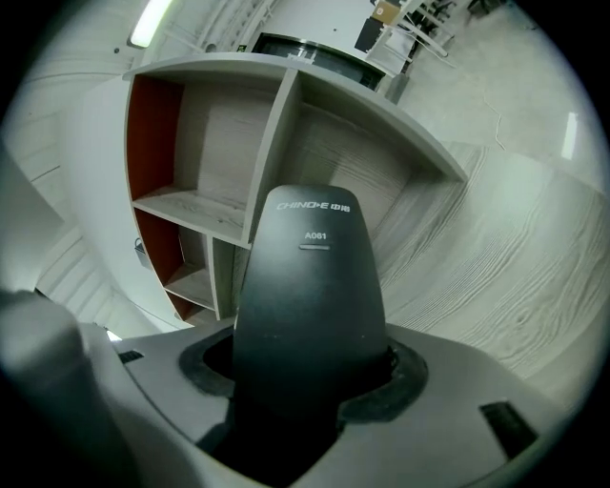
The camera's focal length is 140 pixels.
Query: Estimate the camera's range to point (436, 264). (Unit: cm) Answer in JSON.
Result: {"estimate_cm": 16.8}
Query: Seen from the camera, which is farther off, point (378, 178) or point (175, 282)? Answer in JSON.
Result: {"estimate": "point (175, 282)"}
Query: Looking from the camera, how much further away is point (253, 143) than point (319, 283) (cm)? Answer in JSON.
Result: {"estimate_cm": 15.9}
Query: Kindly provide the distance between the black telephone seen at (310, 277) and point (175, 282). (Unit: cm) Answer in JSON.
Result: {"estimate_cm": 53.8}
Query: Is the black telephone seen at (310, 277) more in the foreground than point (394, 151)? Answer in JSON.
Result: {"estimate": true}
Query: Give an estimate of the distance between point (319, 283) and point (378, 178). (Unit: cm) Answer in JSON.
Result: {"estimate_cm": 29.5}
Query: How far does point (313, 235) sit from point (394, 151) (cm)? Answer in JSON.
Result: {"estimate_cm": 28.3}
